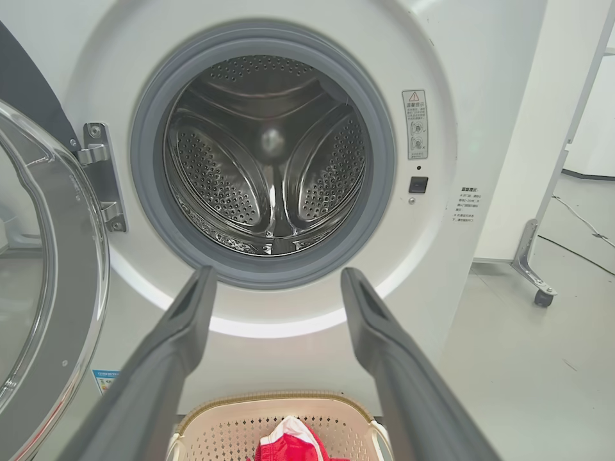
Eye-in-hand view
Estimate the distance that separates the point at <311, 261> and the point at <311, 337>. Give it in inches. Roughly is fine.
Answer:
About 5 inches, straight-line.
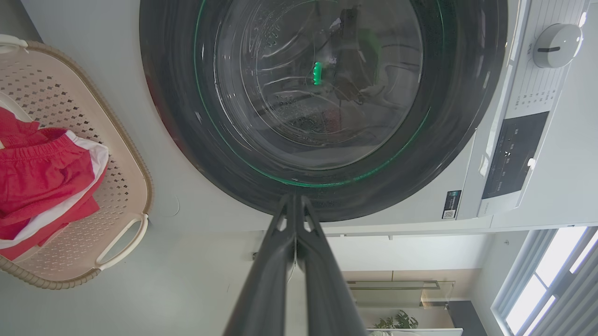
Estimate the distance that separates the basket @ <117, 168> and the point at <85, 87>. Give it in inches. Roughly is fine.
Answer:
About 5 inches, straight-line.
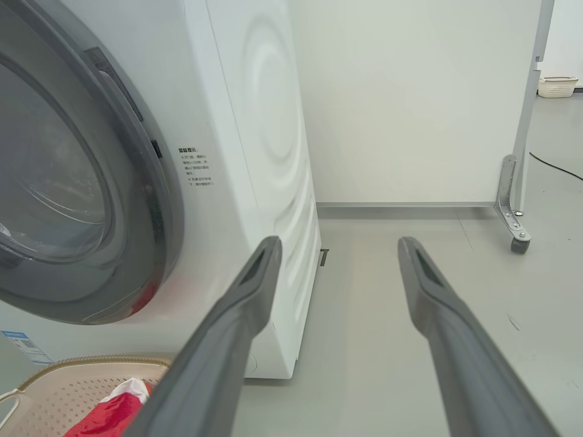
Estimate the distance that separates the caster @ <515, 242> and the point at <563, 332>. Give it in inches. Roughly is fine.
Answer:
About 11 inches, straight-line.
